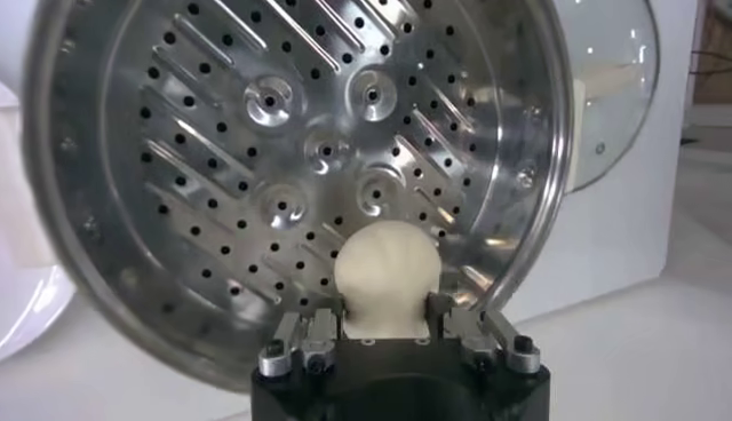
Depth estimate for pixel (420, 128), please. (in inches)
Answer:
approximately 11.2 in
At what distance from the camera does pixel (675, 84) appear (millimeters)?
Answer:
approximately 520 mm
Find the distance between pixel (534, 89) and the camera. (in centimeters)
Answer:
approximately 25.3 cm
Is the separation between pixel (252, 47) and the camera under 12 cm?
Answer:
no
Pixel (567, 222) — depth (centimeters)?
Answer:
approximately 54.0 cm
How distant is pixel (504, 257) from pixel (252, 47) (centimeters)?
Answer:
approximately 22.3 cm
